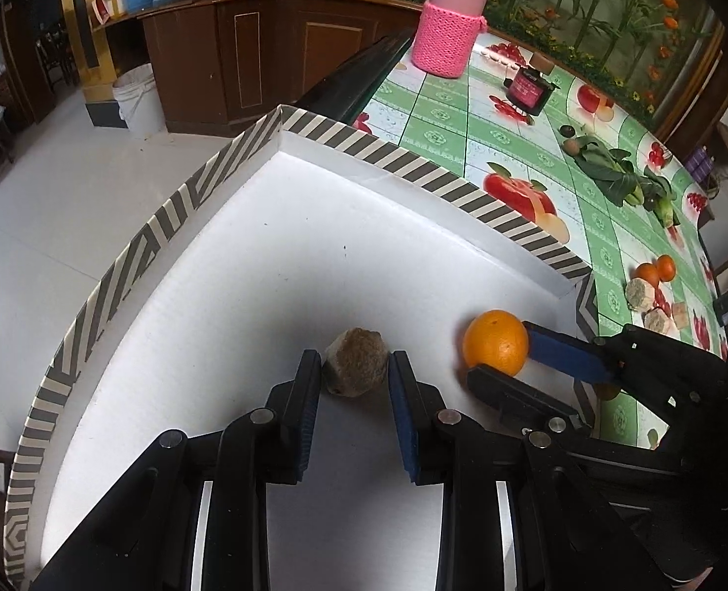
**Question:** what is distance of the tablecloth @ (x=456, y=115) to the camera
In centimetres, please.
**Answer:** Roughly 27.2 centimetres.

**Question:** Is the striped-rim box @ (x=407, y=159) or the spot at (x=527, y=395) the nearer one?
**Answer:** The spot at (x=527, y=395) is closest.

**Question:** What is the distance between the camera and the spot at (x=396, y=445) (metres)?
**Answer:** 0.122 metres, roughly.

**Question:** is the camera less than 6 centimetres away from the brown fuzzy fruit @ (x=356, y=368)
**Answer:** nope

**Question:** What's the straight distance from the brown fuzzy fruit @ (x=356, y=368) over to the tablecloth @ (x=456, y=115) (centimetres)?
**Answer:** It comes to 29.0 centimetres.

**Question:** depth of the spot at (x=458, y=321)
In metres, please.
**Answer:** Depth: 0.156 metres.

